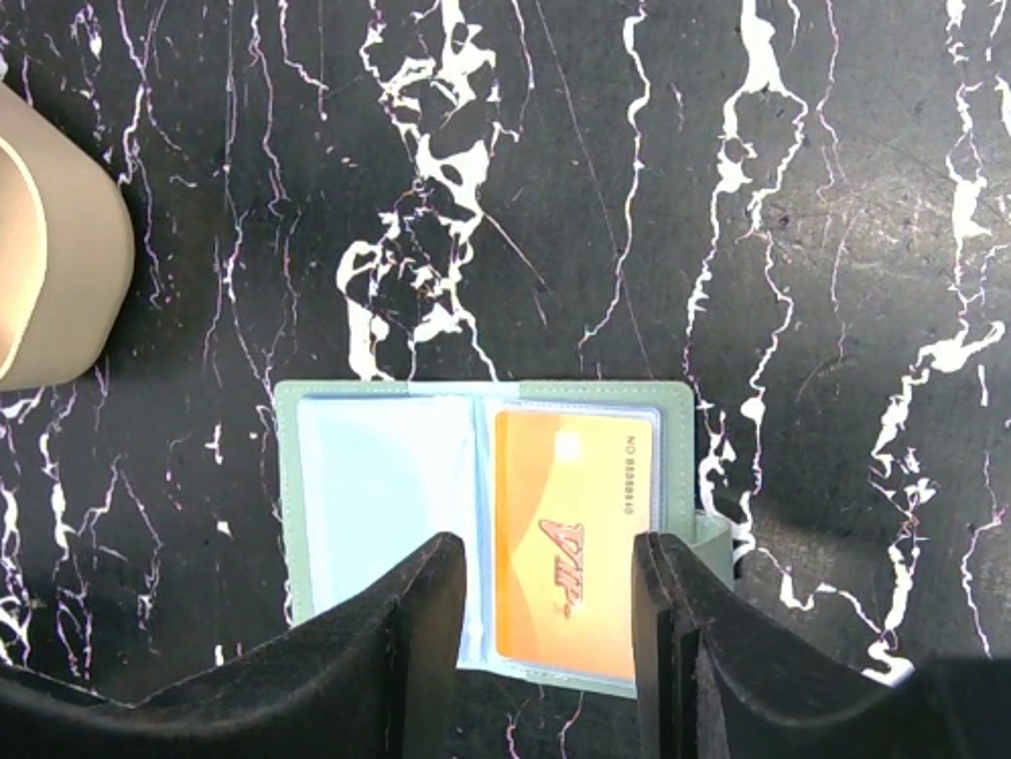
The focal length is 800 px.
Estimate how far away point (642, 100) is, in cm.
24.0
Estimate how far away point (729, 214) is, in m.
0.236
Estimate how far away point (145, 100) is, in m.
0.306
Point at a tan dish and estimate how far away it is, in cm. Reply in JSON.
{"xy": [45, 230], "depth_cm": 27.3}
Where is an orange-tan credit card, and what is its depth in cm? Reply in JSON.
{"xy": [573, 473], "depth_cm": 25.7}
